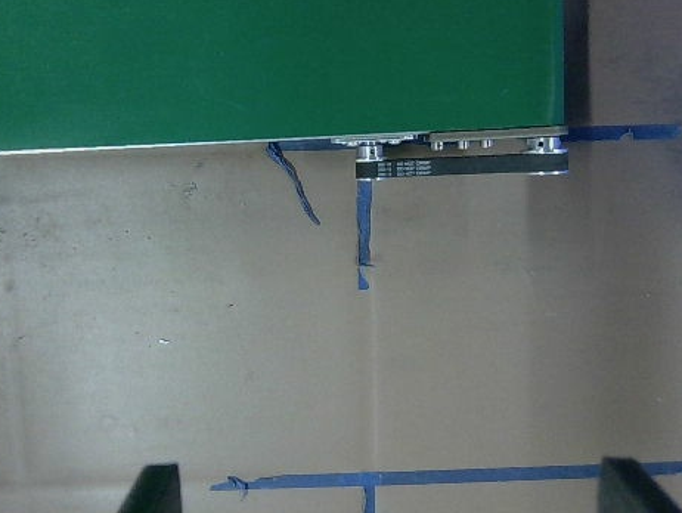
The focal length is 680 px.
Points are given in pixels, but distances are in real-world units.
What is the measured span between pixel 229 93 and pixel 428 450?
0.281m

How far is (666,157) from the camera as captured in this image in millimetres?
454

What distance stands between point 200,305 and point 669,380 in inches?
13.02

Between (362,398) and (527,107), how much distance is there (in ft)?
0.747

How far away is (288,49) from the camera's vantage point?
0.376m

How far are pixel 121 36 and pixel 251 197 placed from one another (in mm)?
133

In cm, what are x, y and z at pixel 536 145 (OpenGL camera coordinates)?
(11.1, 6.3, -38.6)

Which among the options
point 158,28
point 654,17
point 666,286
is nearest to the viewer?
point 158,28

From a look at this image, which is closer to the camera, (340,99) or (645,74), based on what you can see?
(340,99)

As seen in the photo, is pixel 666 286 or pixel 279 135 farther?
pixel 666 286

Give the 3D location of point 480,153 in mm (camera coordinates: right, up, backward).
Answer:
(82, 61, -401)

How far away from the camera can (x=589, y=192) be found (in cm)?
45.8

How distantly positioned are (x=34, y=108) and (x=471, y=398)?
1.103 feet

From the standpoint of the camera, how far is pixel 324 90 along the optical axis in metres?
0.379

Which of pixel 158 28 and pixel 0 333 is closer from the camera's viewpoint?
pixel 158 28

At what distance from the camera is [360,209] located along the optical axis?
1.507ft

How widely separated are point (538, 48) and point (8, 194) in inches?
13.83

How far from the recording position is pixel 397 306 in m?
0.471

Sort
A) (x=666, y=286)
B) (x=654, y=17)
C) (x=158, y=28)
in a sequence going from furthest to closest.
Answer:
(x=666, y=286)
(x=654, y=17)
(x=158, y=28)

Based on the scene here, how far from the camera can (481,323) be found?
0.473 m

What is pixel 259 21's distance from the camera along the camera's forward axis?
1.226ft

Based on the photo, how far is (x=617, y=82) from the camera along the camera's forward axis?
44.5cm

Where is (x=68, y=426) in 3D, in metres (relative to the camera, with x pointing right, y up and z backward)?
(-0.191, -0.119, -0.485)
